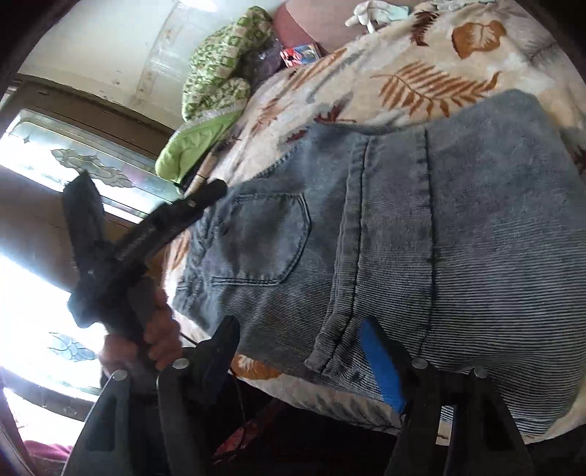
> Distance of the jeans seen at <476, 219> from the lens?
8.9 centimetres.
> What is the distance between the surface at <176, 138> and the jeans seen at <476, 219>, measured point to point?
76.5 centimetres.
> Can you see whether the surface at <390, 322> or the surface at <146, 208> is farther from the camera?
The surface at <146, 208>.
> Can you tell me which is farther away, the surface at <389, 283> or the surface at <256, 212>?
The surface at <256, 212>.
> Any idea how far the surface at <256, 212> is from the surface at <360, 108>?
18.8 centimetres.
